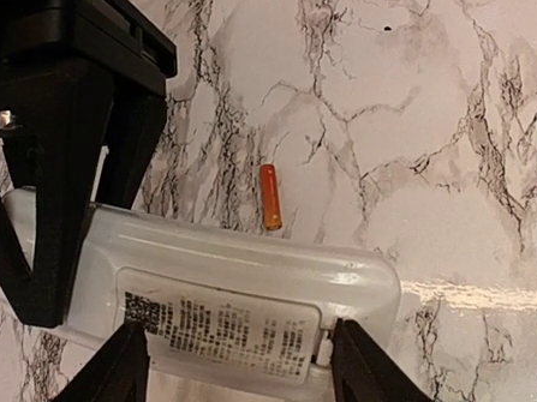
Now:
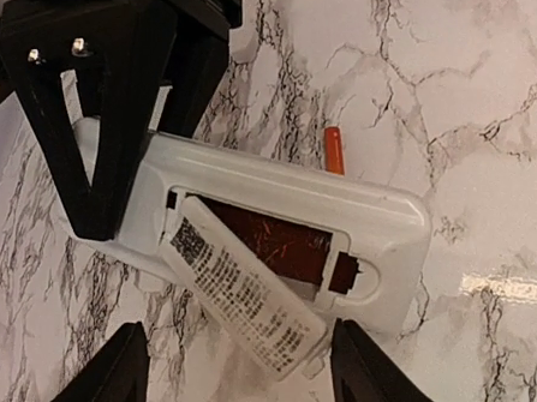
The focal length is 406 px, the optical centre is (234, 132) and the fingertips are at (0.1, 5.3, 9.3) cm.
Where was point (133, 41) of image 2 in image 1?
[69, 113]
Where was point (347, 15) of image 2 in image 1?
[282, 52]
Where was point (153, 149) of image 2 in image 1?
[96, 226]
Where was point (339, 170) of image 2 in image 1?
[275, 207]
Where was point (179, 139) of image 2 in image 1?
[124, 213]
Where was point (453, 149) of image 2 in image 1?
[384, 183]
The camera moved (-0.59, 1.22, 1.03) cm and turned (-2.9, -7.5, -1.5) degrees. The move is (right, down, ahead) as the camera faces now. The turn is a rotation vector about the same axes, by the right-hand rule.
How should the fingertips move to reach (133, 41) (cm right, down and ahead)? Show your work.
In image 1: (69, 113)
Lens distortion: small
Without the rotation = (69, 113) rotated by (2.9, 7.5, 1.5) degrees = (128, 90)
Disparity in y = 90 - 41 = 49 px
Pixels from centre = 90 - 132 = -42 px
Depth = (focal length * move down - pixels from centre * move ahead) / disparity = (406 * 1.22 - (-42) * 1.03) / 49 = (495.32 - (-43.26)) / 49 = 538.58 / 49 = 11.0 cm
Right of the camera = (x - centre x) * depth / focal length = (133 - 234) * 11.0 / 406 = -2.7 cm
Down from the camera = (y - centre y) * depth / focal length = (41 - 132) * 11.0 / 406 = -2.5 cm
From the fingertips = (right, down, depth) - fingertips = (-2.7, -2.5, 11.0) - (0.1, 5.3, 9.3) = (-2.8, -7.8, 1.7) cm
Would the fingertips close on that exact spot? no
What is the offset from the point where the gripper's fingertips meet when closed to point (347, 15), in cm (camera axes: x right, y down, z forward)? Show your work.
In image 1: (282, 52)
Lens distortion: too large to triangulate
Depth by eye ~ 29.0 cm
Right of the camera ~ 8.6 cm
Down from the camera ~ -8.8 cm
From the fingertips = (right, down, depth) - fingertips = (8.6, -8.8, 29.0) - (0.1, 5.3, 9.3) = (8.5, -14.1, 19.7) cm
Would the fingertips close on that exact spot? no
